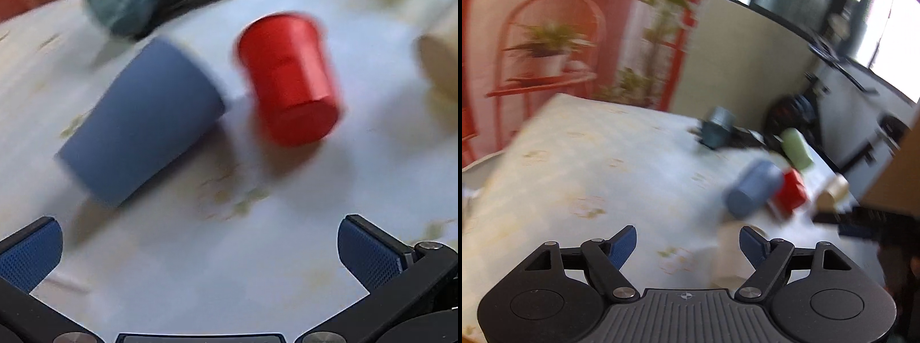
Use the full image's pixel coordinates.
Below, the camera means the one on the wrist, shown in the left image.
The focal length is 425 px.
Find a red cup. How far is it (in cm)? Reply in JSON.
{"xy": [291, 79], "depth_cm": 23.8}
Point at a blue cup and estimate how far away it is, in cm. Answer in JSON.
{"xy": [144, 130], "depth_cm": 24.9}
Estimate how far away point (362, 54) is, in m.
0.300
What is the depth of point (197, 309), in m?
0.215
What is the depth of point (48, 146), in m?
0.340
